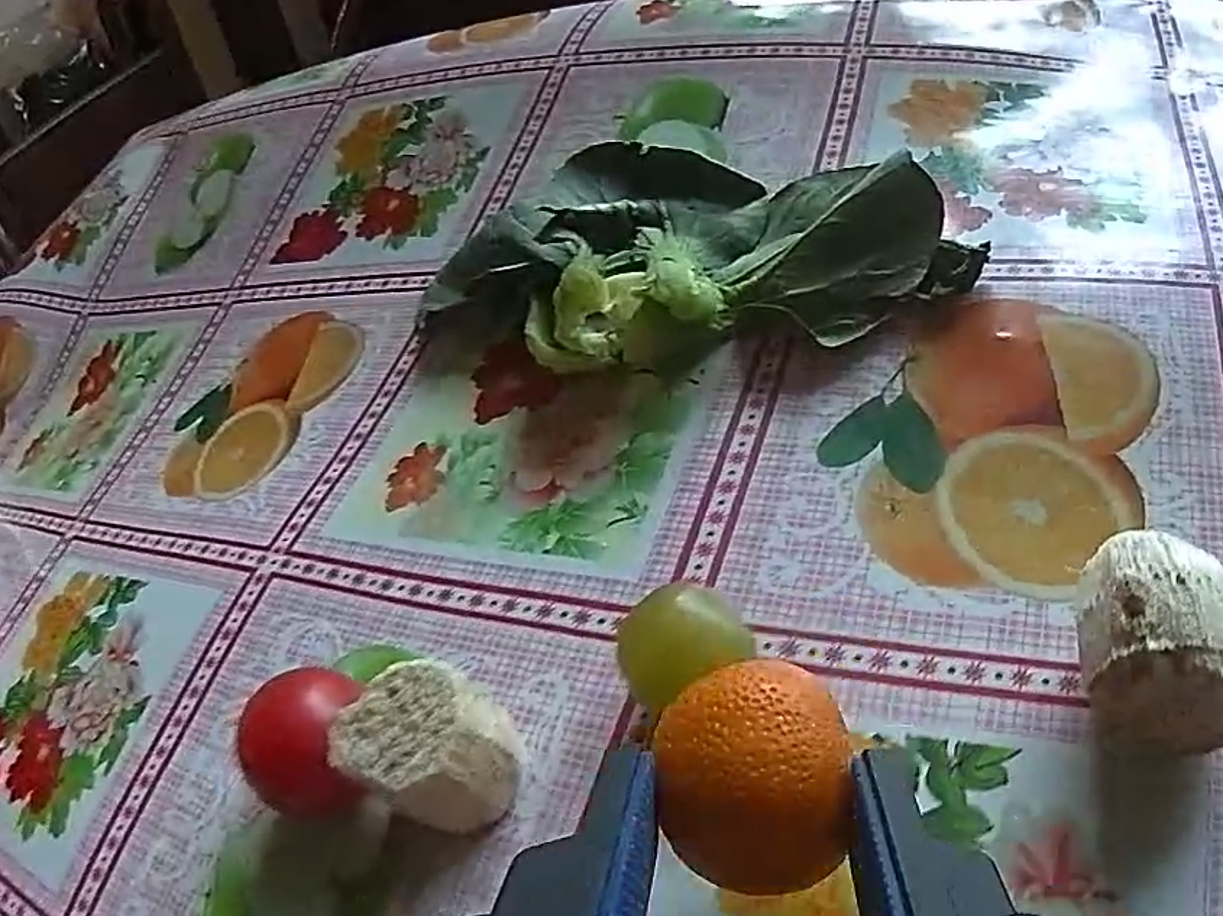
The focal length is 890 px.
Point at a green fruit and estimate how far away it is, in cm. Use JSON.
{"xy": [678, 633], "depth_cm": 16.3}
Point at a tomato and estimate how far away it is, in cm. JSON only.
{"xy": [284, 724], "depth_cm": 15.7}
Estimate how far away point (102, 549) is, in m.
0.252
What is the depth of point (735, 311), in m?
0.244
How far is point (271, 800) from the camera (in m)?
0.159
